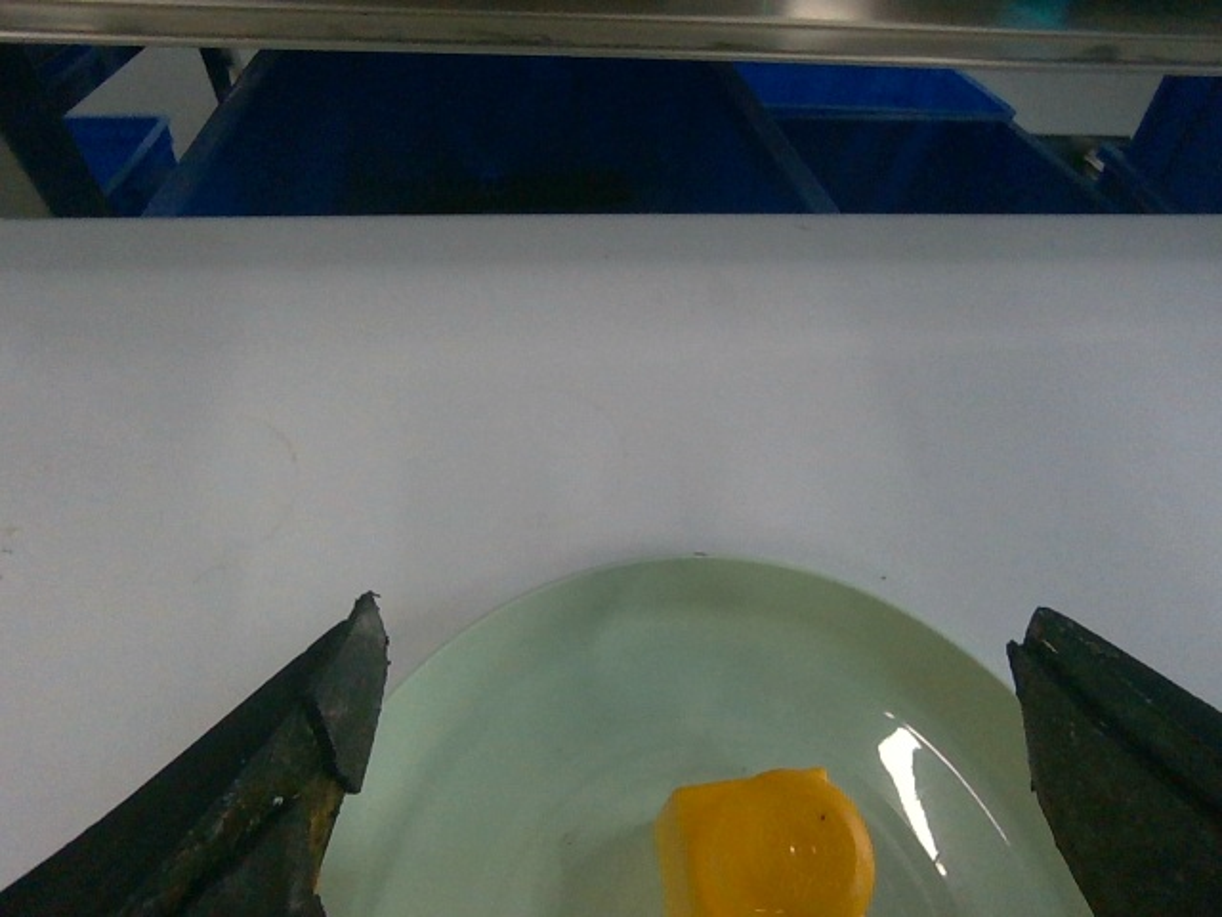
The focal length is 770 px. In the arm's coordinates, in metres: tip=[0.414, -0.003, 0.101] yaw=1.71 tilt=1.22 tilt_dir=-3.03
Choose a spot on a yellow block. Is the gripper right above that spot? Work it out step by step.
Yellow block: at (764, 870)
Spot straight below the gripper: (643, 838)
Gap right in the picture ≈ 0.016 m
Gap up in the picture ≈ -0.017 m
Picture right, in the arm's axes = (cos(yaw), sin(yaw)) = (cos(1.71), sin(1.71)) = (-0.139, 0.990)
Picture up, in the arm's axes = (-sin(yaw), cos(yaw)) = (-0.990, -0.139)
Move = gap right * picture right + gap up * picture up = 0.016 * (-0.139, 0.990) + (-0.017) * (-0.990, -0.139) = (0.015, 0.018) m
Goal = tip + move = (0.414, -0.003) + (0.015, 0.018) = (0.429, 0.015) m
Distance to move = sqrt(0.015^2 + 0.018^2) = 0.023 m
Lined up (within 0.02 m)? 0.023 >= 0.02, so no
